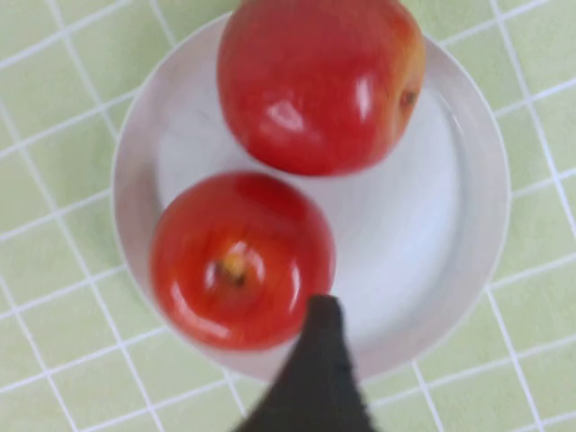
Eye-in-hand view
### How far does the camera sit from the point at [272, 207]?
8.6 inches.

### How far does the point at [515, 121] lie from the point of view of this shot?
10.1 inches.

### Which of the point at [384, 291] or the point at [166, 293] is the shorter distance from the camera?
The point at [166, 293].

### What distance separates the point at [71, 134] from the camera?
11.3 inches.

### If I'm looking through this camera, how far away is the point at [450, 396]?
11.1 inches.

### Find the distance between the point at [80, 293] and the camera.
11.8 inches.

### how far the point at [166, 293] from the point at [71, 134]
4.7 inches.

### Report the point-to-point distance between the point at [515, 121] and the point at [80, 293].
9.5 inches.

